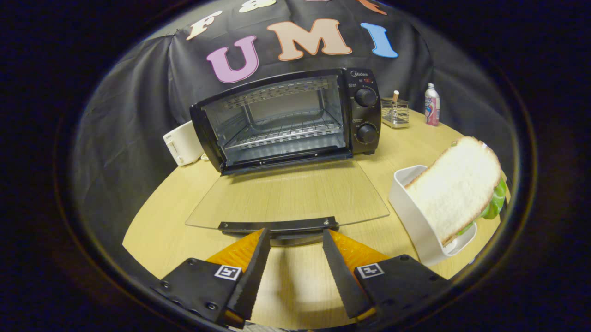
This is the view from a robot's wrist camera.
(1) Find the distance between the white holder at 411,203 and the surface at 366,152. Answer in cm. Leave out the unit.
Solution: 18.5
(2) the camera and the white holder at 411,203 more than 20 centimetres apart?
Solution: No.
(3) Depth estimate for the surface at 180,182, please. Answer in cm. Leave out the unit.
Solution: 38.4
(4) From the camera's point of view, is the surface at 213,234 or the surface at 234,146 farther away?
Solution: surface at 234,146
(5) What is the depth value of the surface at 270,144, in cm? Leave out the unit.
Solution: 34.9
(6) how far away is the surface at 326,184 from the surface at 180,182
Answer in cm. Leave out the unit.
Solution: 45.6
